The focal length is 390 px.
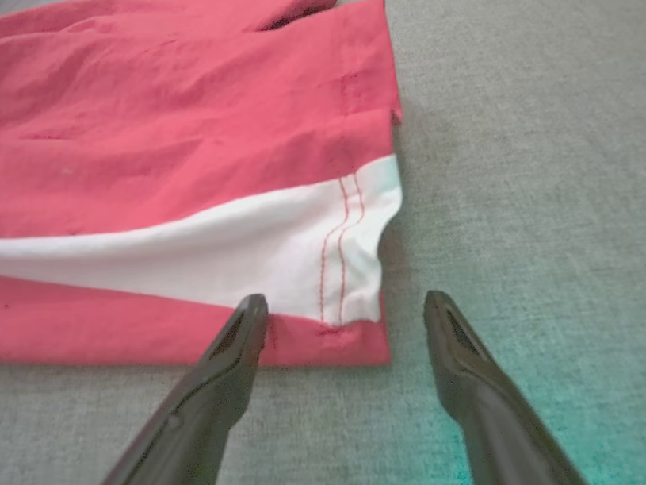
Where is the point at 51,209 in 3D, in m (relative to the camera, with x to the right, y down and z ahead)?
(-0.100, -0.012, 0.148)

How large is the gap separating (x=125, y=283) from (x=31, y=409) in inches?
1.78

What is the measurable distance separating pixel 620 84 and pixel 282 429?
177mm

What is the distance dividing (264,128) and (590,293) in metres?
0.12

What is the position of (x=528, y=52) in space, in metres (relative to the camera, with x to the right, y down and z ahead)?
(0.091, -0.084, 0.175)

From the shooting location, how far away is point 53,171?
0.16m

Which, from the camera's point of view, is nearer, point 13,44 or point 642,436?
point 642,436

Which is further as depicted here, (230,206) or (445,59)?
(445,59)

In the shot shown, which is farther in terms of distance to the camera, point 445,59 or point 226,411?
point 445,59

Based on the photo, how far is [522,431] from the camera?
0.200ft

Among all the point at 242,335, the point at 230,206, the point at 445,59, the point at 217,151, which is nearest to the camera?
the point at 242,335

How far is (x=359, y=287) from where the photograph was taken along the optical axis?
102 millimetres

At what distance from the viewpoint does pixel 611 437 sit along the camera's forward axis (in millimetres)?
82

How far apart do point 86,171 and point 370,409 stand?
137mm

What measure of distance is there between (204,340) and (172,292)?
0.02m

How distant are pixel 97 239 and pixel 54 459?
2.53 inches

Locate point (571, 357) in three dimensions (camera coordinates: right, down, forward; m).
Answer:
(0.063, 0.029, 0.093)

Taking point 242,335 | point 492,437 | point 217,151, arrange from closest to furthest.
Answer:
point 492,437, point 242,335, point 217,151

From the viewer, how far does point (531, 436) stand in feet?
0.20

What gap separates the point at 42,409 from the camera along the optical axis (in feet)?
0.37

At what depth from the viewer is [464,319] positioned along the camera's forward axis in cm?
8.9

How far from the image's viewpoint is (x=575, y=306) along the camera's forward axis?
10.1 centimetres

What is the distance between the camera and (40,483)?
0.10 meters
